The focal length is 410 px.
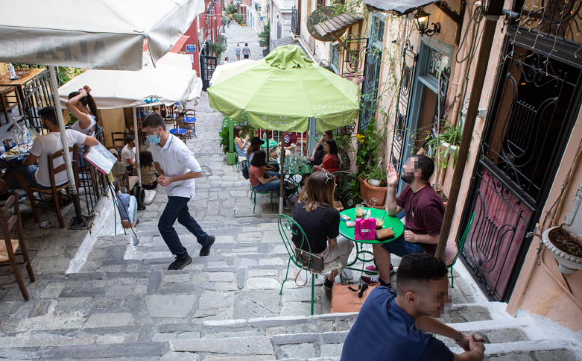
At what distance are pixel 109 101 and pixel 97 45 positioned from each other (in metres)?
4.25

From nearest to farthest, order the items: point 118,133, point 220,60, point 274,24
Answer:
point 118,133 → point 274,24 → point 220,60

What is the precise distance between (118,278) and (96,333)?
101cm

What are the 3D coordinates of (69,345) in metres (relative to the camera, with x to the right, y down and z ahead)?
(-1.82, 1.36, 3.36)

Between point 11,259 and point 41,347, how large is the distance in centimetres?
94

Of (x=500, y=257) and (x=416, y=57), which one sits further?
(x=416, y=57)

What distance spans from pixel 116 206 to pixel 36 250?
5.51 feet

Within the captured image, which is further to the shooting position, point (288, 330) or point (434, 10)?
point (434, 10)

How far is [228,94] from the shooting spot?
621 centimetres

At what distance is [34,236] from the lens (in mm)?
4966

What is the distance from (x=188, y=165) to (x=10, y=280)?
7.21 feet

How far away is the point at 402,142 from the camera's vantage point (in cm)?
698

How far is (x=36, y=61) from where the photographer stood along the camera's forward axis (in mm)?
3145

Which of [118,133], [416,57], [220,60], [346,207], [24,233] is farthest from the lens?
[220,60]

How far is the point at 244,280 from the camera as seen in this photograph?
15.8 ft

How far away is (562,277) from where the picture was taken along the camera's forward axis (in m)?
3.21

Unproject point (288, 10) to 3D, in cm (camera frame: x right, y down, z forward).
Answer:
(-13, -953, 2298)

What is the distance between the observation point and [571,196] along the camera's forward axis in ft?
10.2

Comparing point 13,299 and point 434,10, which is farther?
point 434,10

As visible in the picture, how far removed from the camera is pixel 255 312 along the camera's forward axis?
424 cm

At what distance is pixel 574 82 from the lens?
10.7 ft

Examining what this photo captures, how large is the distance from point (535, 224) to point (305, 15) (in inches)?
585

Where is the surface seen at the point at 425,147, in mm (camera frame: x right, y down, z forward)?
(1864, -459, 5727)
